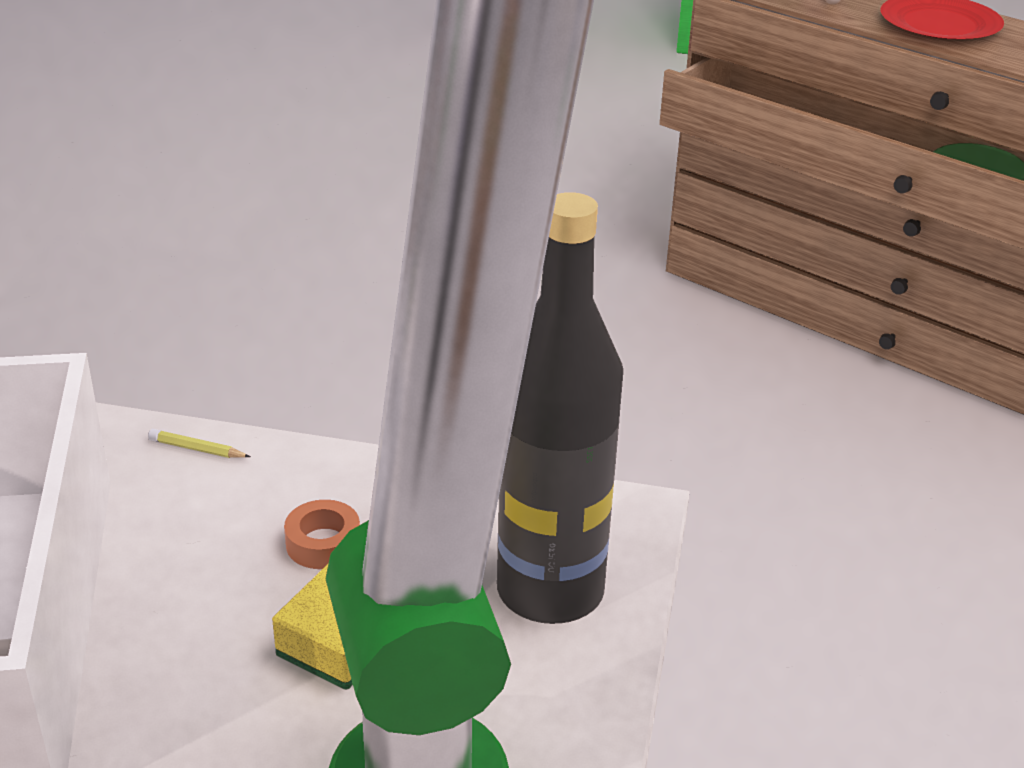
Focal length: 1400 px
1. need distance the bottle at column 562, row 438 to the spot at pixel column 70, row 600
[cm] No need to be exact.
33 centimeters
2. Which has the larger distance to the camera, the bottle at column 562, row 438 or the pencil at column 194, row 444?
The pencil
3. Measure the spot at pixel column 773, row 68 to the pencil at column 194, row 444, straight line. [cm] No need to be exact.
145 centimeters
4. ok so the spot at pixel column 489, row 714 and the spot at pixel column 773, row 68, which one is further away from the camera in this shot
The spot at pixel column 773, row 68
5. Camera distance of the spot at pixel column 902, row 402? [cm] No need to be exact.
229 centimeters
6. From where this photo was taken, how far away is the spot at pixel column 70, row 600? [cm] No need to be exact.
88 centimeters
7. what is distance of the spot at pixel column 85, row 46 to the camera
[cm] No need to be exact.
340 centimeters
